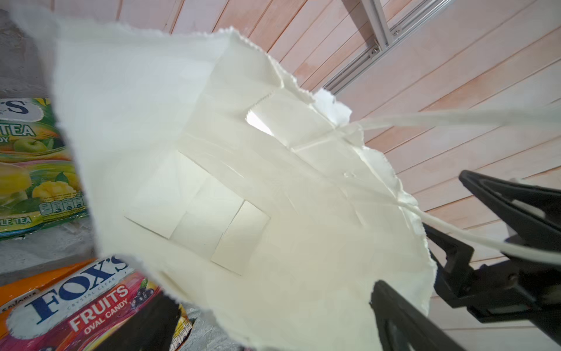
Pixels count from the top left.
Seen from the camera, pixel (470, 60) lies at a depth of 47.0 cm.
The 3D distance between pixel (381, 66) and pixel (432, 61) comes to 12.1 cm.
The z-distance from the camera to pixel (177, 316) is 9.0 cm.
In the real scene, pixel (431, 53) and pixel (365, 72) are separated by 16.0 cm, point to point.
